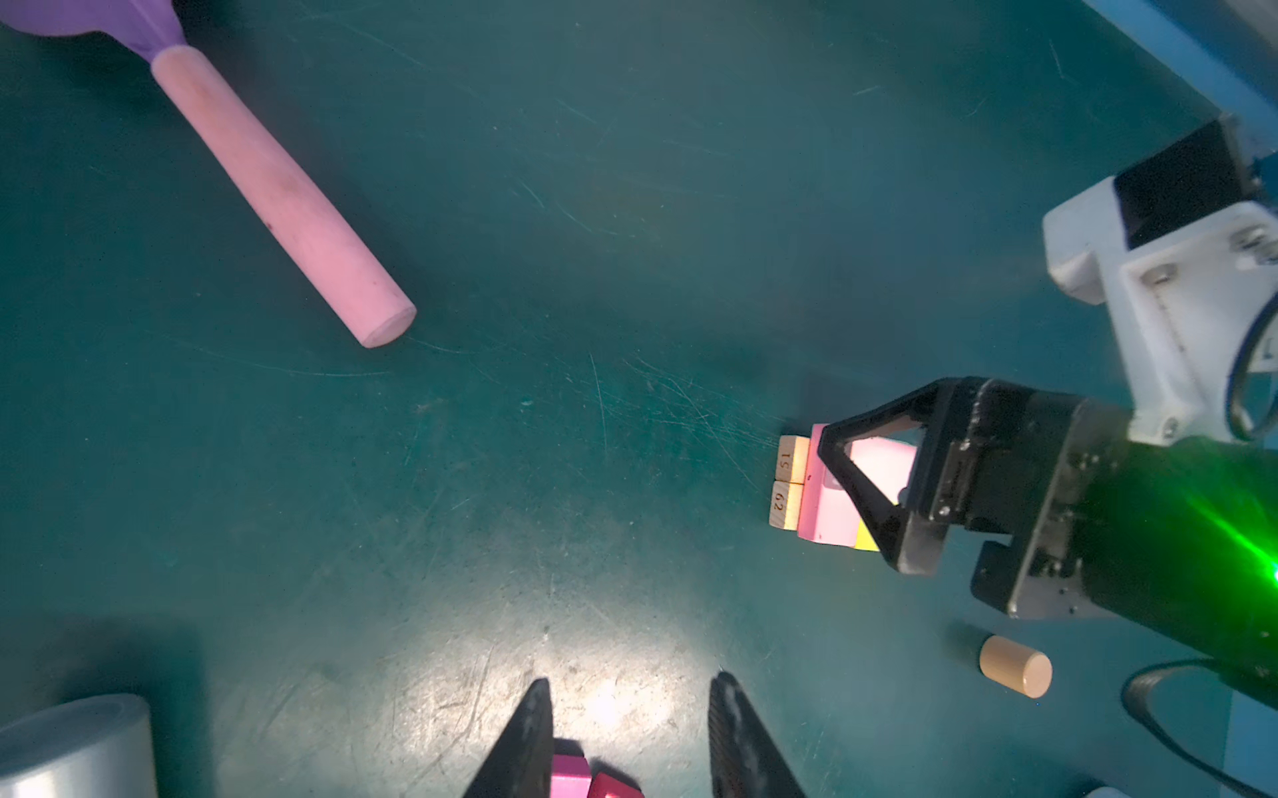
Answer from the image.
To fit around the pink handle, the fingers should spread 21 millimeters.
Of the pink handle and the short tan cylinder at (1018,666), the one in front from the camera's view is the pink handle.
